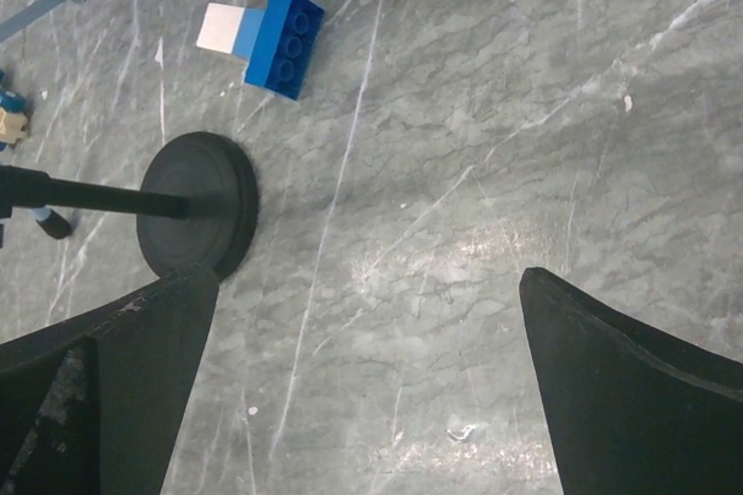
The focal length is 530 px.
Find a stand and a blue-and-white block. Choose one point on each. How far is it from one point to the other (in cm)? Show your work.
Stand: pixel (193, 204), depth ≈ 37.5 cm
Blue-and-white block: pixel (228, 32), depth ≈ 35.6 cm
Gap in the image plane ≈ 11.9 cm
Depth gap = 37.5 − 35.6 = 1.9 cm
Straight-line distance = √(gap in the image plane² + depth gap²) = √(11.9² + 1.9²) = 12.1 cm
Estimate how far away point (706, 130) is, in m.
0.236
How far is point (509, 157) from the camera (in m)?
0.281
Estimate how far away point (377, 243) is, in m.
0.317
